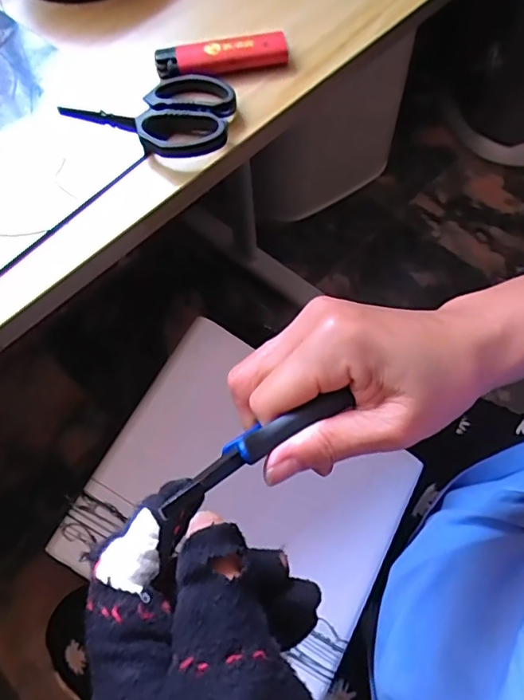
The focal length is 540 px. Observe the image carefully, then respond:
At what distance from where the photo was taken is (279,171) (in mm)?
1304

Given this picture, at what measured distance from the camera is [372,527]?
1.319ft

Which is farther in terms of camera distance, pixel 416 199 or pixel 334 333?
pixel 416 199

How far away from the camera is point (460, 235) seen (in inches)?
50.44

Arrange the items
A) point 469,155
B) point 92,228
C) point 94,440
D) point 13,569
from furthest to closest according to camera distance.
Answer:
point 469,155, point 94,440, point 13,569, point 92,228

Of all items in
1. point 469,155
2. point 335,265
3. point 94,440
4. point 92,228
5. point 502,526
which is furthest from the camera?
point 469,155

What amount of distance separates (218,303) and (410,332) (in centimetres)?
94.1

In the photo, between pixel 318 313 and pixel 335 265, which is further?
pixel 335 265

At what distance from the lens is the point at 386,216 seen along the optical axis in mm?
1313

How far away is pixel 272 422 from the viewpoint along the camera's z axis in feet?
0.781

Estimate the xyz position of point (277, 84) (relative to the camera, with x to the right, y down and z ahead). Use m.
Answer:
(0.009, -0.156, 0.318)

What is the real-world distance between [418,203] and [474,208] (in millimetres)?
137

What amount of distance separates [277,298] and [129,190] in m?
0.880

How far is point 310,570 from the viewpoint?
391mm

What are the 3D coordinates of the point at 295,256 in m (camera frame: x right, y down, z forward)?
(0.076, -0.215, 1.241)

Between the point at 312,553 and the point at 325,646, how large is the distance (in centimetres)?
6.0

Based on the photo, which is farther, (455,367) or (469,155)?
(469,155)

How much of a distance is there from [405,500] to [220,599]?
0.251 m

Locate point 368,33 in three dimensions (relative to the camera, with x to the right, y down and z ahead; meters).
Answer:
(0.064, -0.190, 0.325)

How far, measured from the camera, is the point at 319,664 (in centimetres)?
37.2

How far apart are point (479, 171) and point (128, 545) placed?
1431 mm

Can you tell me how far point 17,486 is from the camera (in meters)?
1.056

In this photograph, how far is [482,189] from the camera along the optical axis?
4.482 ft
